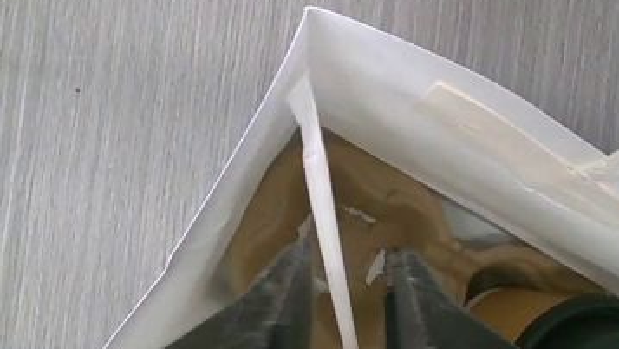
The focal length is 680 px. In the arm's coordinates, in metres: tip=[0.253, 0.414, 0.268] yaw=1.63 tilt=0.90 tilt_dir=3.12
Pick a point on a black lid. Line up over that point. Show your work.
Black lid: at (592, 329)
Spot straight below the gripper: (310, 222)
Error right in the picture ≈ 0.111 m
Error up in the picture ≈ -0.038 m
Picture right, in the arm's axes = (cos(yaw), sin(yaw)) = (cos(1.63), sin(1.63)) = (-0.059, 0.998)
Picture up, in the arm's axes = (-sin(yaw), cos(yaw)) = (-0.998, -0.059)
Move = error right · picture right + error up · picture up = 0.111 · (-0.059, 0.998) + (-0.038) · (-0.998, -0.059) = (0.031, 0.113) m
Goal = tip + move = (0.253, 0.414) + (0.031, 0.113) = (0.284, 0.527) m
Length of the move = √(0.031² + 0.113²) = 0.117 m
Lined up to begin with (within 0.02 m)? 0.117 ≥ 0.02, so no
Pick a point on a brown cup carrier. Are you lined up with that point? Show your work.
Brown cup carrier: at (384, 209)
Spot straight below the gripper: (310, 222)
Error right in the picture ≈ 0.038 m
Error up in the picture ≈ 0.010 m
Picture right, in the arm's axes = (cos(yaw), sin(yaw)) = (cos(1.63), sin(1.63)) = (-0.059, 0.998)
Picture up, in the arm's axes = (-sin(yaw), cos(yaw)) = (-0.998, -0.059)
Move = error right · picture right + error up · picture up = 0.038 · (-0.059, 0.998) + 0.010 · (-0.998, -0.059) = (-0.012, 0.037) m
Goal = tip + move = (0.253, 0.414) + (-0.012, 0.037) = (0.241, 0.451) m
Length of the move = √((-0.012)² + 0.037²) = 0.039 m
Lined up (within 0.02 m)? 0.039 ≥ 0.02, so no
